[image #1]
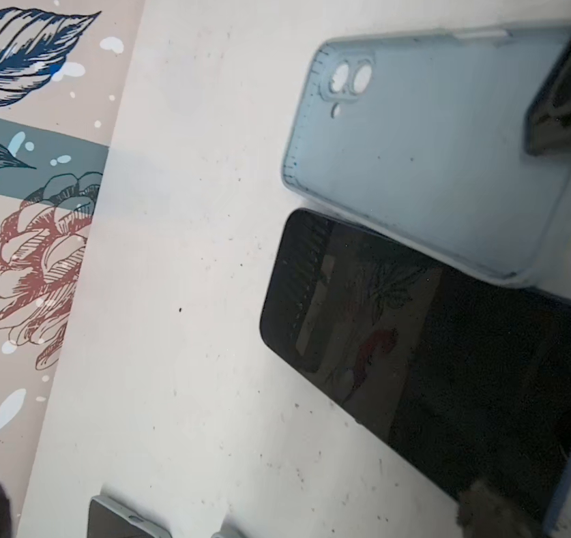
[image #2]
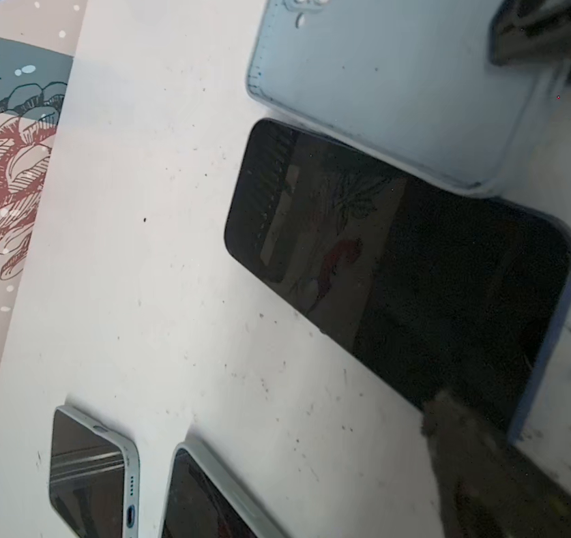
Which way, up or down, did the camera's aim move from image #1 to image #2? down
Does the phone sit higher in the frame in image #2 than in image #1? yes
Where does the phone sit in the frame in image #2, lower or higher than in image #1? higher
